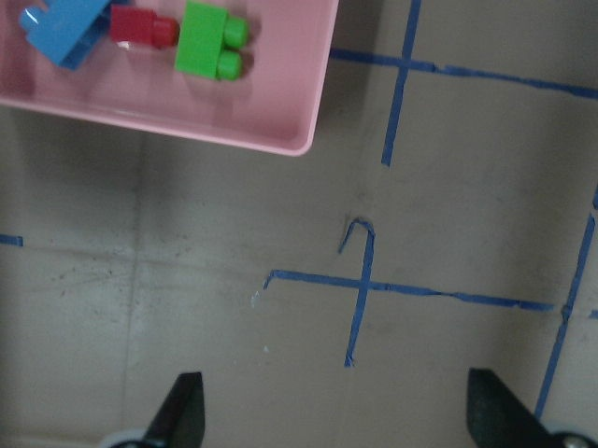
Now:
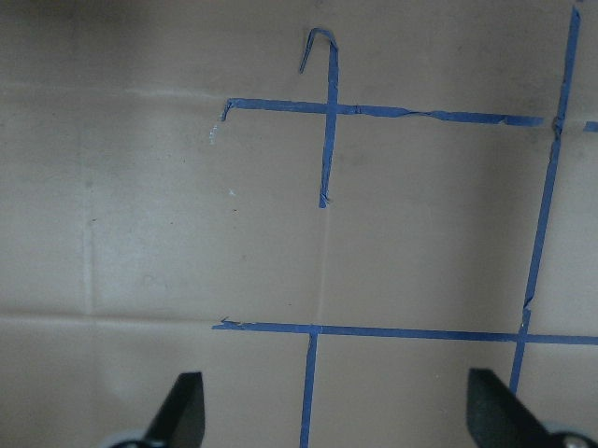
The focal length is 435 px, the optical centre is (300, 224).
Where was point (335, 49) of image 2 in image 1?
[372, 236]
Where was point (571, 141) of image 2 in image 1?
[576, 326]
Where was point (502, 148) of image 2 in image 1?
[514, 328]
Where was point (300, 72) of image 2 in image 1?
[339, 252]
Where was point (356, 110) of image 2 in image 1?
[386, 287]
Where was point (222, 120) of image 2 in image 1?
[264, 288]
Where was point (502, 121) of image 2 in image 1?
[516, 305]
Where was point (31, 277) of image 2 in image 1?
[75, 408]
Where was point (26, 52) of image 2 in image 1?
[91, 217]
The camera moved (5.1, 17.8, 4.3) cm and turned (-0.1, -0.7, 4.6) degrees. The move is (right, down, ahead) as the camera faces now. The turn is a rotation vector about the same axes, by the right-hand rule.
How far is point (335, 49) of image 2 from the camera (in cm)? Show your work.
Match in image 1: (372, 236)
Lens distortion: small
Corrected for the turn = (372, 236) rotated by (0.1, 0.7, -4.6) degrees = (378, 229)
Disparity in y = 229 - 49 = 180 px
Pixels from centre = 229 - 224 = 5 px
Depth = (focal length × move down - pixels from centre × move ahead) / disparity = (435 × 17.8 - 5 × 4.3) / 180 = (7743 - 21.5) / 180 = 7721.5 / 180 = 42.9 cm
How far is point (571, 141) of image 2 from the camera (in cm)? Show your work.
Match in image 1: (576, 326)
Lens distortion: small
Corrected for the turn = (576, 326) rotated by (0.1, 0.7, -4.6) degrees = (591, 303)
Disparity in y = 303 - 141 = 162 px
Pixels from centre = 303 - 224 = 79 px
Depth = (focal length × move down - pixels from centre × move ahead) / disparity = (435 × 17.8 - 79 × 4.3) / 162 = (7743 - 339.7) / 162 = 7403.3 / 162 = 45.7 cm
